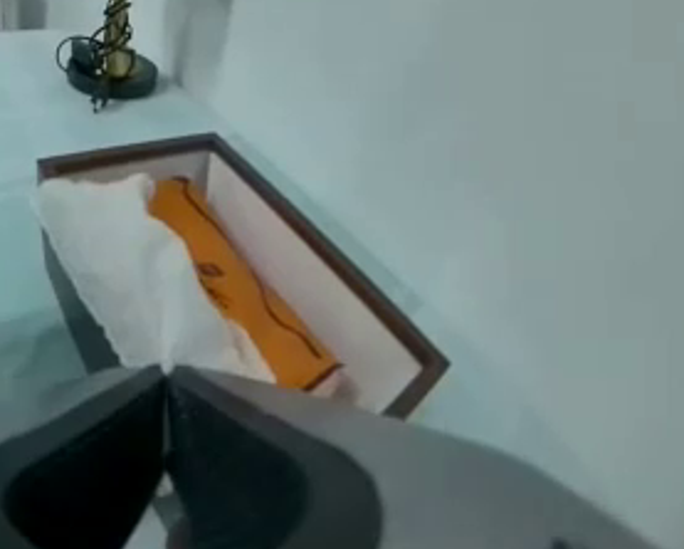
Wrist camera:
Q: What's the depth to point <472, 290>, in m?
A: about 0.352 m
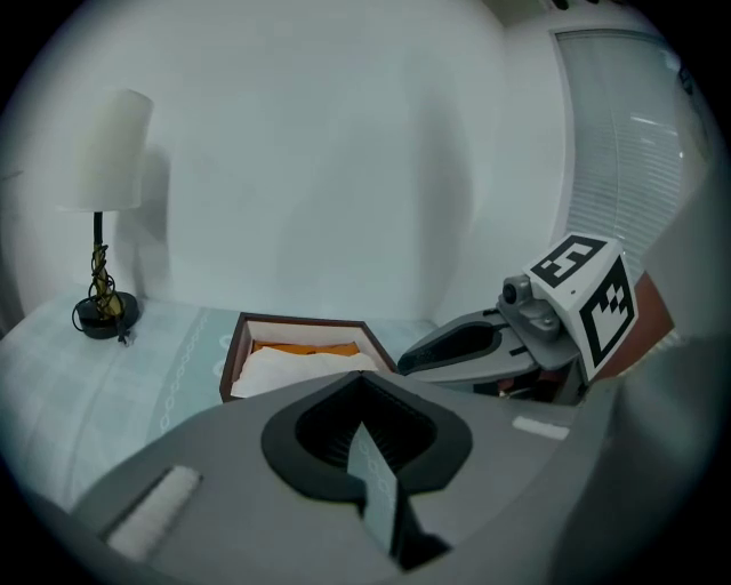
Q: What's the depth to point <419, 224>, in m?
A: about 0.468 m
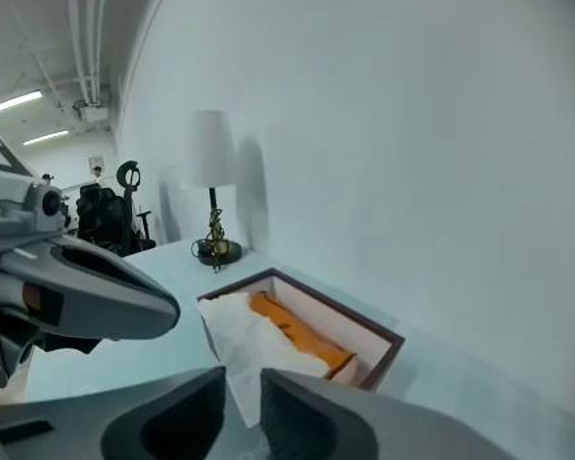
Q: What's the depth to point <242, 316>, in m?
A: about 0.181 m
